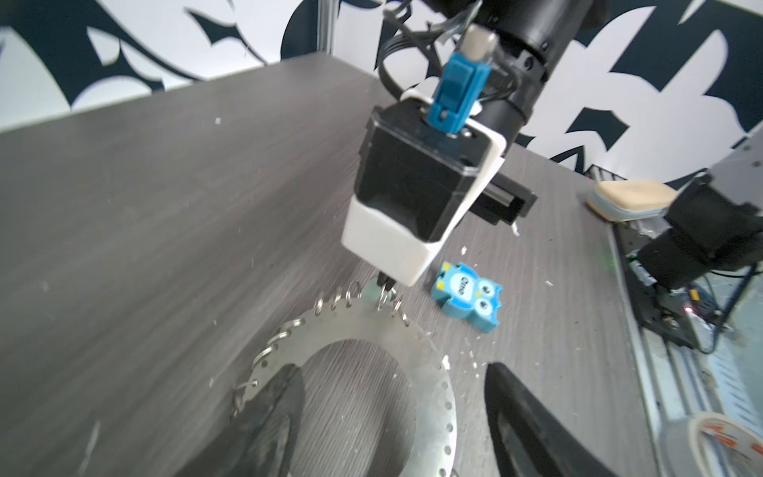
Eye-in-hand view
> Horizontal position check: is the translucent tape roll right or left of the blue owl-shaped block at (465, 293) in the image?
right
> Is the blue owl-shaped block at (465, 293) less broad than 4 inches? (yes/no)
yes
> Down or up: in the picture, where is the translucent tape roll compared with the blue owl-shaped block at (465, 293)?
down
